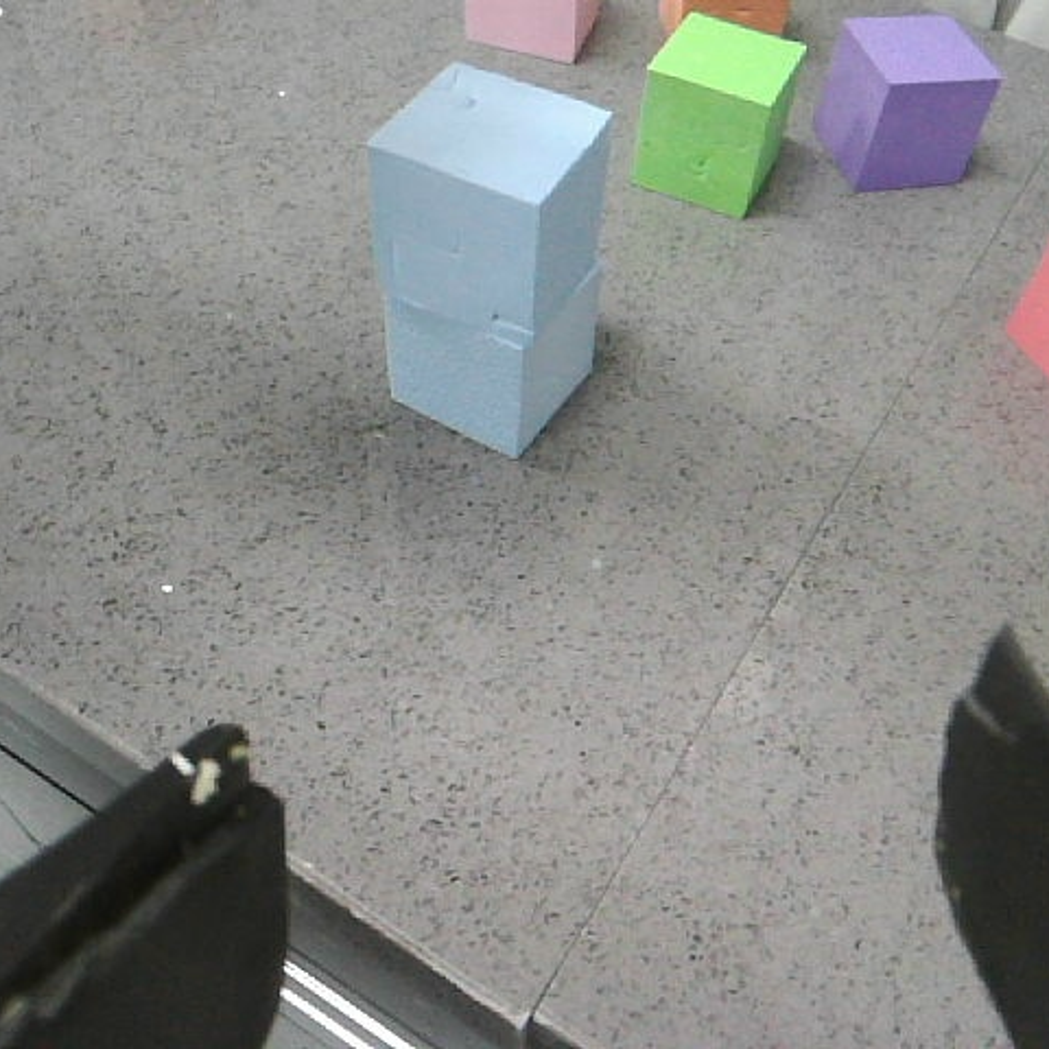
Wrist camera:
* **the blue block at (488,169) width (real):** 7.9 cm.
* **the blue block at (488,169) distance from viewpoint:** 33.6 cm.
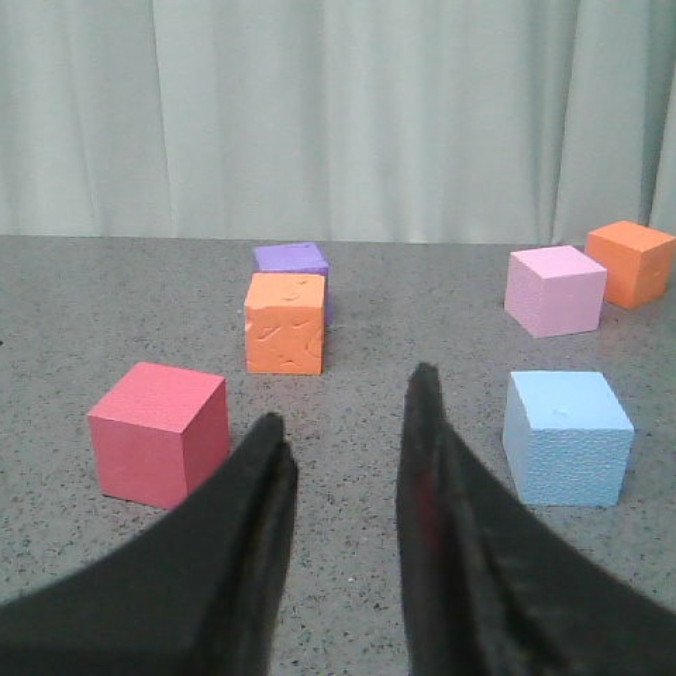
* **the blue block at (566,426) distance from viewpoint:** 40.3 cm.
